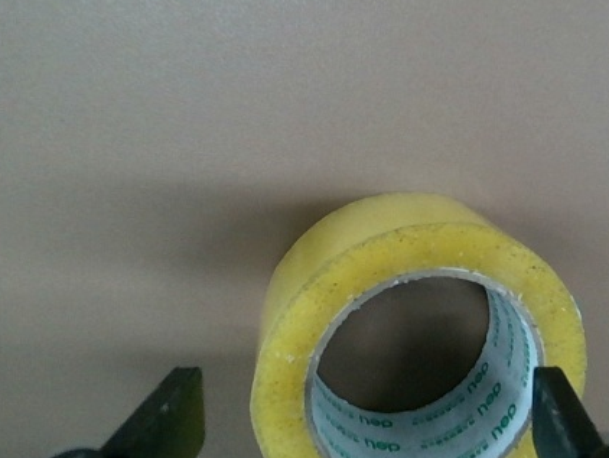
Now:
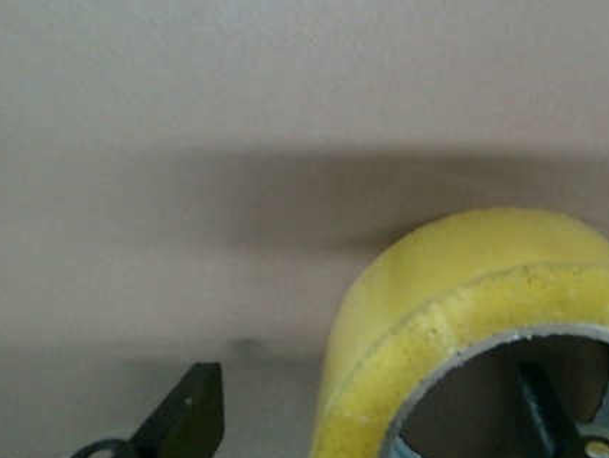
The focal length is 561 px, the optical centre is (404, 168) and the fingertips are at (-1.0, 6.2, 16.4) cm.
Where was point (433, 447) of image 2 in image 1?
[355, 386]
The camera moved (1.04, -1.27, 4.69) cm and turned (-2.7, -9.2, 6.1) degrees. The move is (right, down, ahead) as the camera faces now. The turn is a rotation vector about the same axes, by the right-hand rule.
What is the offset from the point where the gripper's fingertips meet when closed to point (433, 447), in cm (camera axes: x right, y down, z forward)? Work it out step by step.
Match in image 1: (355, 386)
Lens distortion: small
Corrected for the turn = (355, 386) rotated by (2.7, 9.2, -6.1) degrees = (467, 356)
Shift in y = 356 − 447 = -91 px
Pixels from centre = 356 − 168 = 188 px
Depth = (focal length × move down − pixels from centre × move ahead) ÷ shift = (561 × (-1.27) − 188 × 4.69) ÷ (-91) = (-712.47 − 881.72) ÷ (-91) = -1594.19 ÷ (-91) = 17.5 cm
Right of the camera = (x − centre x) × depth ÷ focal length = (433 − 404) × 17.5 ÷ 561 = 0.9 cm
Down from the camera = (y − centre y) × depth ÷ focal length = (447 − 168) × 17.5 ÷ 561 = 8.7 cm
Offset = (right, down, depth) − fingertips = (0.9, 8.7, 17.5) − (-1.0, 6.2, 16.4) = (1.9, 2.5, 1.1) cm
Would closing now pinch that exact spot? no
